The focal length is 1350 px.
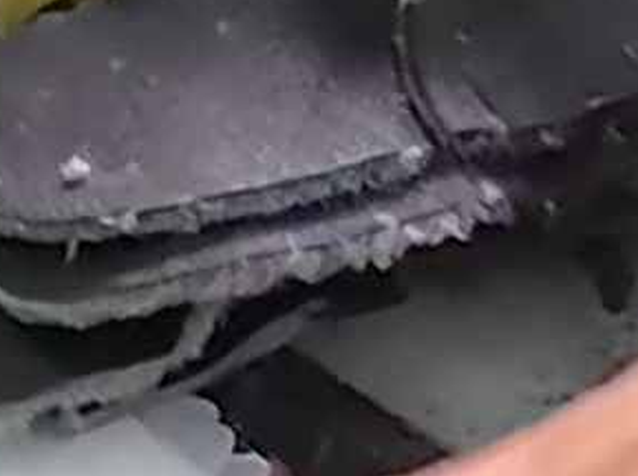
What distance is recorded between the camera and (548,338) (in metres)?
0.51

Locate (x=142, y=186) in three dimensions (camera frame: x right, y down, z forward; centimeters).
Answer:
(-5.6, -1.6, 42.8)

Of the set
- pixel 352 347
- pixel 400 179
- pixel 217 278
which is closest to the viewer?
pixel 217 278

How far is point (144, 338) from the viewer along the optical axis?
17.10 inches

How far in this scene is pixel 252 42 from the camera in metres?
0.51

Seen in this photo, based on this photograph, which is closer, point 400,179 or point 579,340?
point 400,179

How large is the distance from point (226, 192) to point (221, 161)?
22mm

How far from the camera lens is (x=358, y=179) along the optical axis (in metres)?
0.44

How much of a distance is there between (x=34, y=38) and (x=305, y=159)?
14.2cm

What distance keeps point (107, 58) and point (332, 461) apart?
17.1 centimetres

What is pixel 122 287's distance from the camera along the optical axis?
0.39 m

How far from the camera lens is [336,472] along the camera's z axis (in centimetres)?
46.7

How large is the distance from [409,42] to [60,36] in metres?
0.14

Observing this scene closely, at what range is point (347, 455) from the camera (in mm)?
469

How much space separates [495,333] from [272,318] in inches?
3.39

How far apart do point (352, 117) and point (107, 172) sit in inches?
3.45

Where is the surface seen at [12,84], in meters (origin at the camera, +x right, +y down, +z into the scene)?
(-0.113, -0.056, 0.488)

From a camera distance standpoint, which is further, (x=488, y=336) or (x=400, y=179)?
(x=488, y=336)

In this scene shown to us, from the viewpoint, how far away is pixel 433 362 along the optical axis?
0.49 m

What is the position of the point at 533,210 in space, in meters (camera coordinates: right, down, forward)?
(0.076, -0.010, 0.491)

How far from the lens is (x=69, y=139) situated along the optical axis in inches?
18.16

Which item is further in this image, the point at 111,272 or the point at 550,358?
the point at 550,358

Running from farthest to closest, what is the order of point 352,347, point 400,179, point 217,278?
point 352,347
point 400,179
point 217,278
